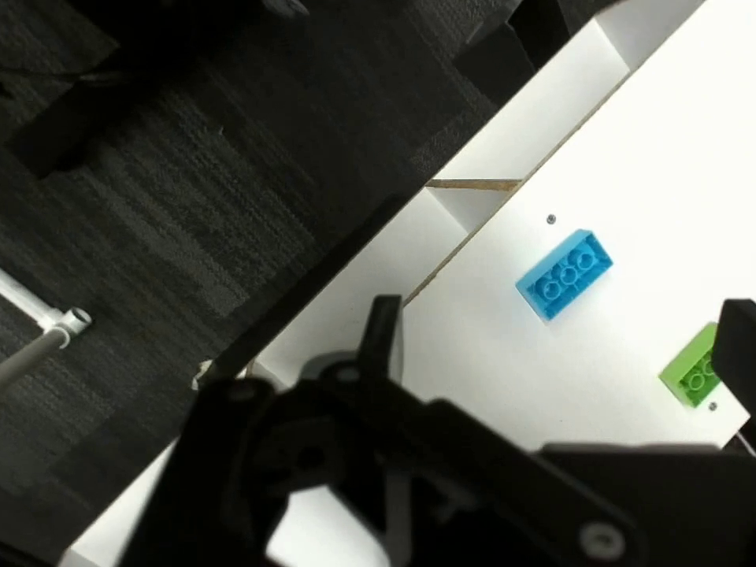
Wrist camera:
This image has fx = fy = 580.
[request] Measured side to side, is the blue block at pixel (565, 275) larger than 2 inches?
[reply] no
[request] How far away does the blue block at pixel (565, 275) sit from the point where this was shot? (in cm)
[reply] 42.1 centimetres
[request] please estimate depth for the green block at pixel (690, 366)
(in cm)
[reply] 46.1 centimetres
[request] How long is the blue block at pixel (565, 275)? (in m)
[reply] 0.069 metres
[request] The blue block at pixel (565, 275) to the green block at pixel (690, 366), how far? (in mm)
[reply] 135 millimetres
